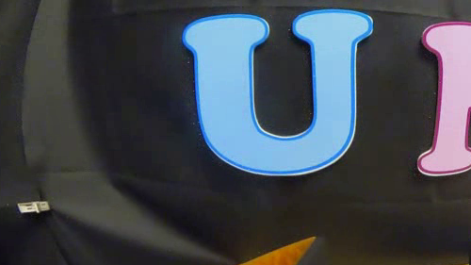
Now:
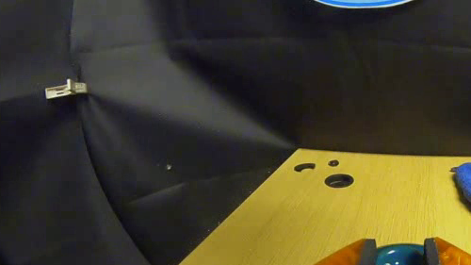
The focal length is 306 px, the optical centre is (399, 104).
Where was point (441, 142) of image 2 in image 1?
out of view
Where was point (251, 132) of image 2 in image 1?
[195, 251]
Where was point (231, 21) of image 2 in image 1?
[163, 167]
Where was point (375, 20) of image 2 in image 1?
[289, 180]
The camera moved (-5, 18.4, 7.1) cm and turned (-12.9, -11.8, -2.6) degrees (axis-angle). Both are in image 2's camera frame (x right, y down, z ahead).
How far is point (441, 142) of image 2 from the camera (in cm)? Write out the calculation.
Same point in image 1: out of view, so can't triangulate
Depth by eye ≈ 61.4 cm
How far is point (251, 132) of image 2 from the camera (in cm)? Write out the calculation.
Same point in image 1: (195, 251)
Lens distortion: too large to triangulate
Depth by eye ≈ 62.1 cm
